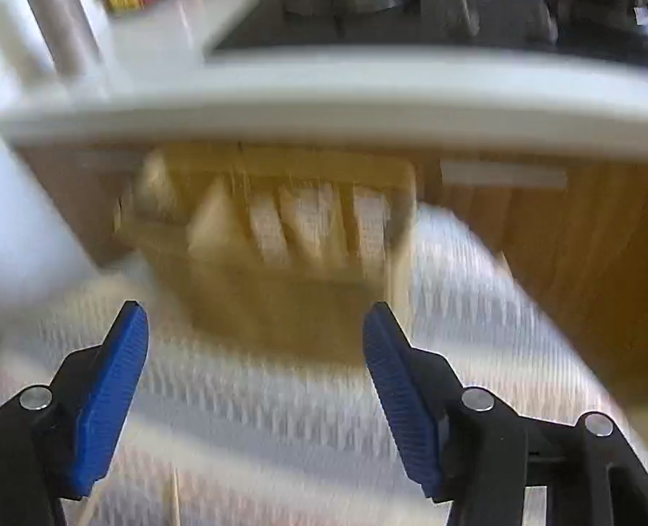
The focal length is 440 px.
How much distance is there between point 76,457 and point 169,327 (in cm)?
32.5

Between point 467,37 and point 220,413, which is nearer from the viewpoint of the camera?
point 220,413

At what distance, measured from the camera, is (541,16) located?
400 millimetres

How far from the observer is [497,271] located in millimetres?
374

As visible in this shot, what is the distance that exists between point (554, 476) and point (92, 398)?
0.305 ft

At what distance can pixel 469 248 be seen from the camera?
40.3 cm

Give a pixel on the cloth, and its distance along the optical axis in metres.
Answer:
(296, 428), 0.310 metres

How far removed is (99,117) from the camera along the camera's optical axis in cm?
45.6

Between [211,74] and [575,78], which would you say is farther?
[211,74]

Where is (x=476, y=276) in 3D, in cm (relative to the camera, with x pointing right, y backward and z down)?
(13.2, -36.7, 1.4)

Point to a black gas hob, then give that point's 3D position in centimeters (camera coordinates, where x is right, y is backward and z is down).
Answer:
[439,12], at (15.8, -48.3, -30.9)

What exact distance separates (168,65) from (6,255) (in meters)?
0.399

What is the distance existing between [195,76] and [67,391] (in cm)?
44.2

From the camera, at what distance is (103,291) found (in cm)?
40.8

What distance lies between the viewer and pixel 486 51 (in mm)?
407

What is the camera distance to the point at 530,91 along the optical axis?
1.173 ft

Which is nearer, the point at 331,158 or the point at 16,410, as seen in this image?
the point at 16,410

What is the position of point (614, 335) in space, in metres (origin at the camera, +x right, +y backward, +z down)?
(0.502, -0.633, 0.138)

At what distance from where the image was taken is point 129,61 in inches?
19.82
